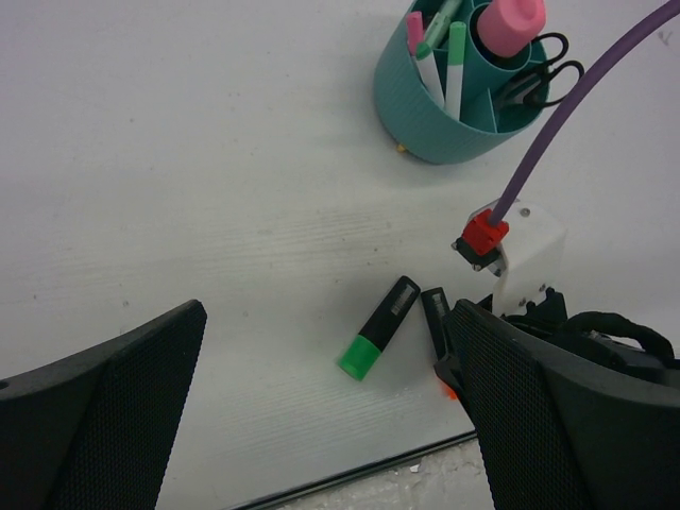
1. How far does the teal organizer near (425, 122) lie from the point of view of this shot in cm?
35.5 cm
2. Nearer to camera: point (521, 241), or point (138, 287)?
Point (521, 241)
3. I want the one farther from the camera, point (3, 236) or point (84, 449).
Point (3, 236)
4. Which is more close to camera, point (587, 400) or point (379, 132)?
Point (587, 400)
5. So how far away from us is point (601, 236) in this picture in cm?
49.5 cm
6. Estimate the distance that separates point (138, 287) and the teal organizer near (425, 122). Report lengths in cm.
27.3 cm
